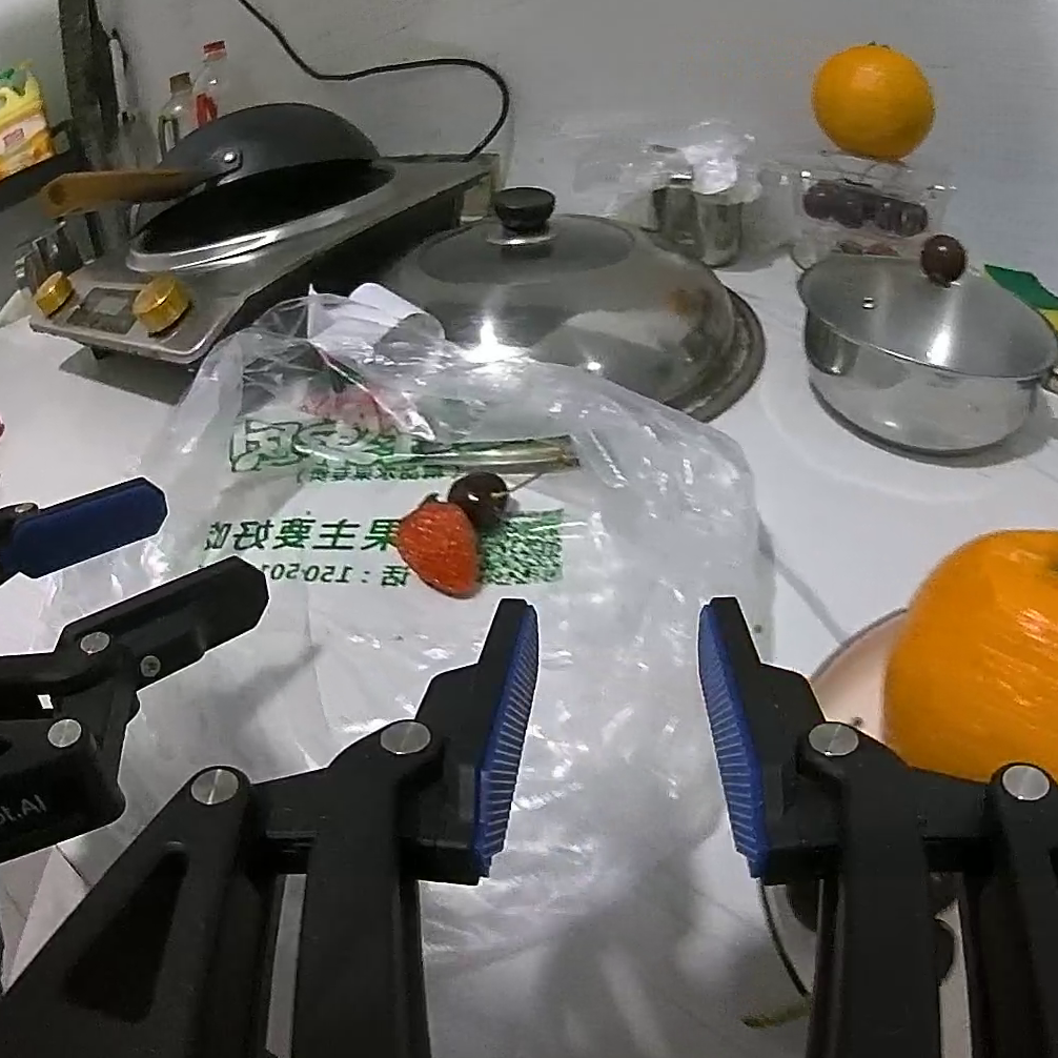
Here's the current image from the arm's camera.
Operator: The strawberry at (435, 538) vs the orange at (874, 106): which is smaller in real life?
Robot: The strawberry
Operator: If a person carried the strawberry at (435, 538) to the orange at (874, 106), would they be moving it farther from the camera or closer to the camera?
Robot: Farther
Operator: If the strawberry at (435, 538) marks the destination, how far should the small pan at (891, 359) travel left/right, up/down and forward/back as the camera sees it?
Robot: 212 millimeters left; 82 millimeters down; 46 millimeters back
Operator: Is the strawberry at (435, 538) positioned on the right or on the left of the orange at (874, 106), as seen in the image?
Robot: Left
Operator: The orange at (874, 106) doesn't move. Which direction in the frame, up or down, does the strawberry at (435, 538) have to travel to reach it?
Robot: Up
